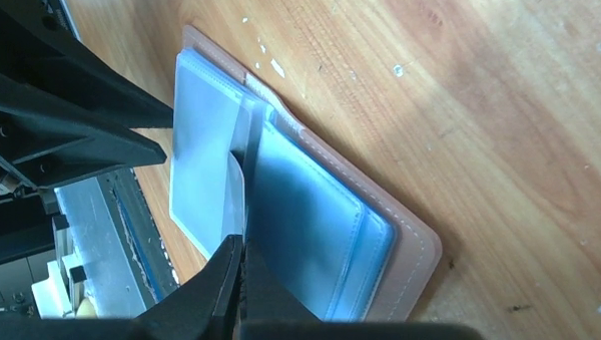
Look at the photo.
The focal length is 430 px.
Which has the larger distance to the camera, pixel (577, 182) or pixel (210, 13)?

pixel (210, 13)

I'd like the distance from the camera to pixel (117, 211). Answer in centimeters.

40.9 centimetres

Quick one: how much further out is pixel (147, 216) than pixel (472, 194), in centimeters?

23.2 centimetres

Distance of pixel (363, 136) from the lens, in centimeters?

13.2 centimetres

distance from pixel (210, 13) to pixel (117, 211), in centimeters?

28.5 centimetres

Not the pixel distance, the real one: how far is pixel (147, 216) from pixel (472, 194), in centimeters?

28.7 centimetres

Camera distance of pixel (402, 51), in centimeters?

11.4 centimetres

